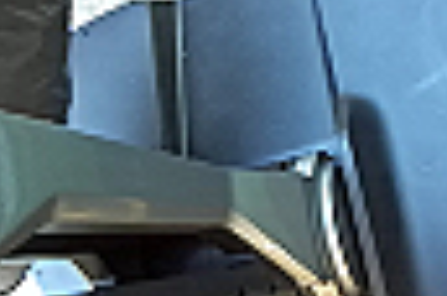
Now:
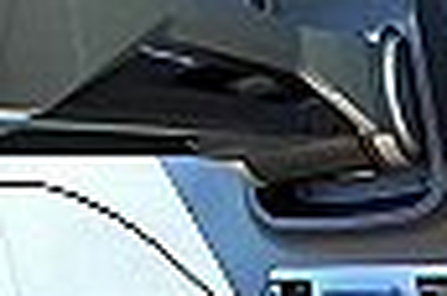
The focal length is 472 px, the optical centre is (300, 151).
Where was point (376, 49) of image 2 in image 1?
[312, 183]
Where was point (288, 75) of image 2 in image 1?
[217, 231]
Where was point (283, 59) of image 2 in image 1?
[210, 215]
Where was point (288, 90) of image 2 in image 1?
[216, 244]
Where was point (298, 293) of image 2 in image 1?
out of view
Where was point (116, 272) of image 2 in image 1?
out of view
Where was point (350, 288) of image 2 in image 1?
out of view
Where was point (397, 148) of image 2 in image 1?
out of view
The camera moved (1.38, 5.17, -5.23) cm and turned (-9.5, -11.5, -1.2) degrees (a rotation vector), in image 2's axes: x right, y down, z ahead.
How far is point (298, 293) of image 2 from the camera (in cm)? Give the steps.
Match in image 1: out of view, so can't triangulate
Depth ≈ 50.9 cm
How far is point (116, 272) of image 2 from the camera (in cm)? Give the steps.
Match in image 1: out of view, so can't triangulate
Depth ≈ 107.9 cm
